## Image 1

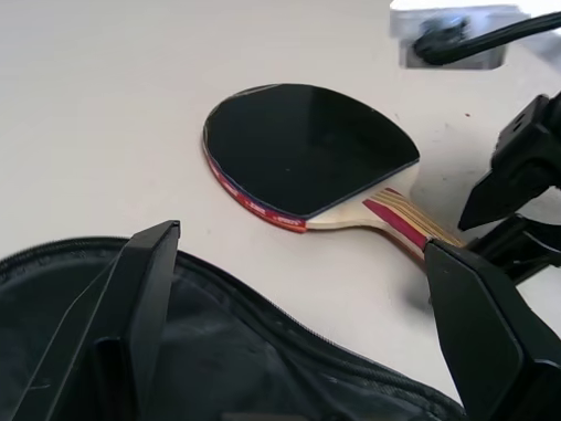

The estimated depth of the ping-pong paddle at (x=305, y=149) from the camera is 322 mm.
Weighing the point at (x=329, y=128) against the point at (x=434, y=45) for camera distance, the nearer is the point at (x=434, y=45).
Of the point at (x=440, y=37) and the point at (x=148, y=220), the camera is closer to the point at (x=440, y=37).
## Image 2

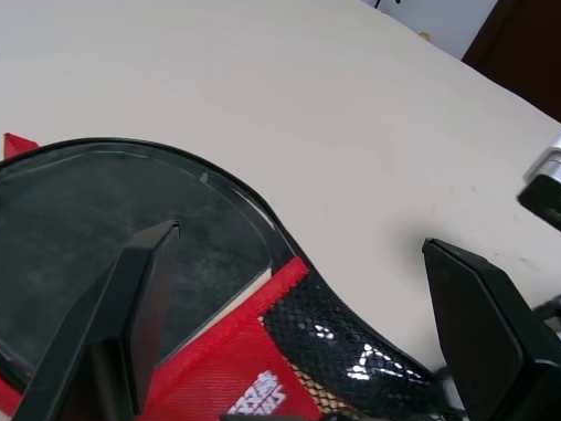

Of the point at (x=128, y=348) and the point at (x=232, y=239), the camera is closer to the point at (x=128, y=348).
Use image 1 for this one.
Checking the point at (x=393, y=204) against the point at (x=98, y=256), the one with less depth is the point at (x=98, y=256).
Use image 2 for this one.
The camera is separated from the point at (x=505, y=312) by 90 mm.
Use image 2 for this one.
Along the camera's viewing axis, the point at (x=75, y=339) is 75 mm out.
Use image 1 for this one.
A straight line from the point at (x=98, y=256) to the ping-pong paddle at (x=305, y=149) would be 164 mm long.
